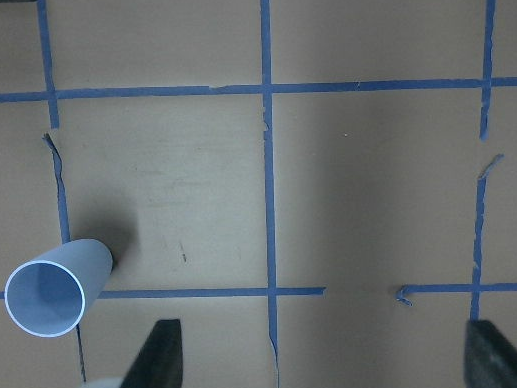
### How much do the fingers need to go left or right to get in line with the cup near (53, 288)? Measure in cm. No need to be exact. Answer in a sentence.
Lining my fingers up with the cup near (53, 288) takes a sideways move of 27 centimetres to the left.

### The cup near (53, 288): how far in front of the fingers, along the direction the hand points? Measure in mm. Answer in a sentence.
The forward offset of the cup near (53, 288) from the gripper's fingertips along the approach axis is 340 millimetres.

